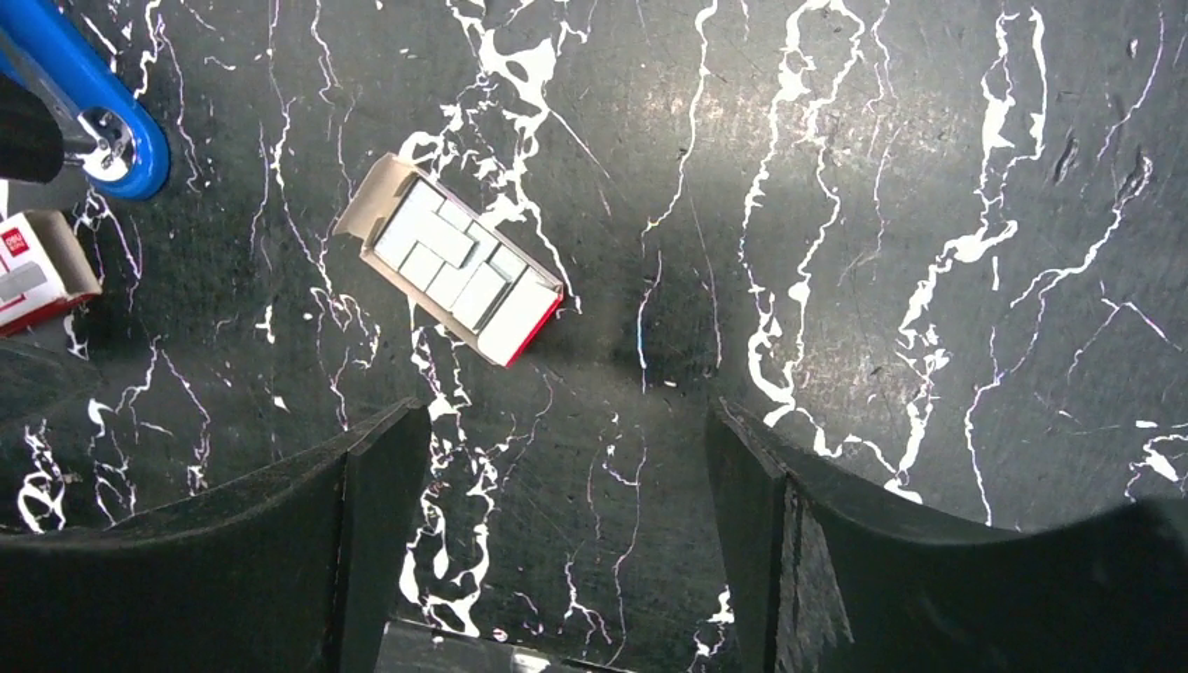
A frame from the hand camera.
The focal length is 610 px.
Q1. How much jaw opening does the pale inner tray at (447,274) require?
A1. About 3.4 cm.

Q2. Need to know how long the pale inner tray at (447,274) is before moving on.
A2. About 6.8 cm.

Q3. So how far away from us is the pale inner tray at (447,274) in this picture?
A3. About 22.8 cm.

